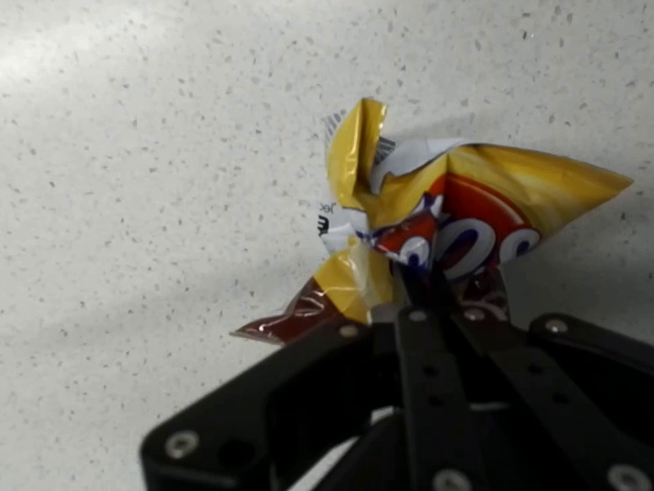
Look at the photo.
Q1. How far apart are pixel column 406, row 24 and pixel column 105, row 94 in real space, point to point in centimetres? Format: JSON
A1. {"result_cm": 12.7}

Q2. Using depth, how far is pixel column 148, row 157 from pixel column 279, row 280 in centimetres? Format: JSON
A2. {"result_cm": 7.8}

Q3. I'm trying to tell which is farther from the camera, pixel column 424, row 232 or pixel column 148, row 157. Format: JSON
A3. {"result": "pixel column 148, row 157"}

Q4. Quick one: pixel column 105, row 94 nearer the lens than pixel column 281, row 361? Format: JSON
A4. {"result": false}

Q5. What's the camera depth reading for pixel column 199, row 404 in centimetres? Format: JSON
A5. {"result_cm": 9.7}

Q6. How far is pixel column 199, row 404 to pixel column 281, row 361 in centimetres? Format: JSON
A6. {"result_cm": 2.0}

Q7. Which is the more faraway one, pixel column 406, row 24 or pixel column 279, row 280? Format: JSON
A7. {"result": "pixel column 279, row 280"}

